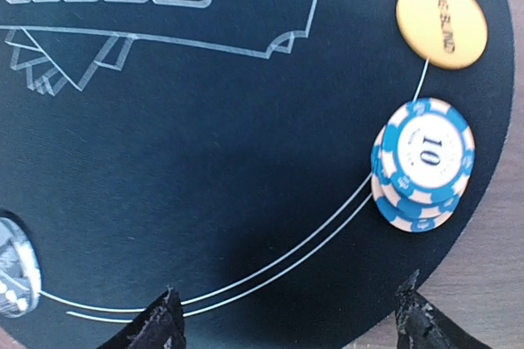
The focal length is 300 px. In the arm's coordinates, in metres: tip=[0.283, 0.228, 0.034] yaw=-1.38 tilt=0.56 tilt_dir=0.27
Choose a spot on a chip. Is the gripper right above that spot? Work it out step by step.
Chip: at (428, 142)
Going straight down, the gripper lands at: (292, 288)
Offset right in the image ≈ 0.053 m
Offset up in the image ≈ 0.057 m
Image right, in the arm's axes = (cos(yaw), sin(yaw)) = (cos(-1.38), sin(-1.38)) = (0.190, -0.982)
Image up, in the arm's axes = (-sin(yaw), cos(yaw)) = (0.982, 0.190)
Move = offset right × image right + offset up × image up = 0.053 × (0.190, -0.982) + 0.057 × (0.982, 0.190) = (0.066, -0.041) m
Target = tip + move = (0.283, 0.228) + (0.066, -0.041) = (0.349, 0.187) m
Length of the move = √(0.066² + (-0.041)²) = 0.078 m
Lined up (within 0.02 m)? 0.078 ≥ 0.02, so no
